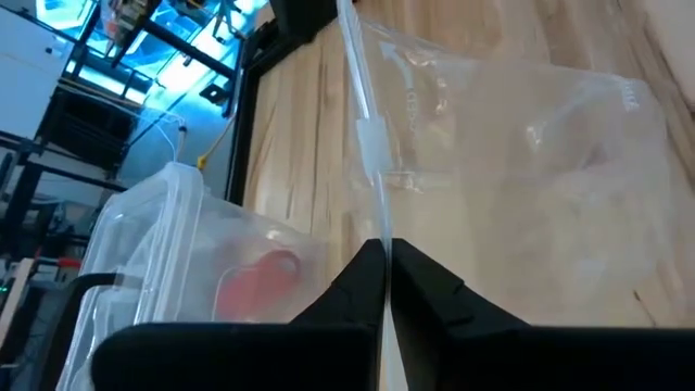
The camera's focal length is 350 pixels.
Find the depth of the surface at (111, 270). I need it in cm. 29.0 cm
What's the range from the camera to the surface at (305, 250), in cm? 34.1 cm
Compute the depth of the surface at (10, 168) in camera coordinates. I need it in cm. 253.5 cm
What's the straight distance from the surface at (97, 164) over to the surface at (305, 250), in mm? 4291 mm
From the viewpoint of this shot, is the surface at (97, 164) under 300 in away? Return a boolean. true
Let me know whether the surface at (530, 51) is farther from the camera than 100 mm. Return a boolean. true
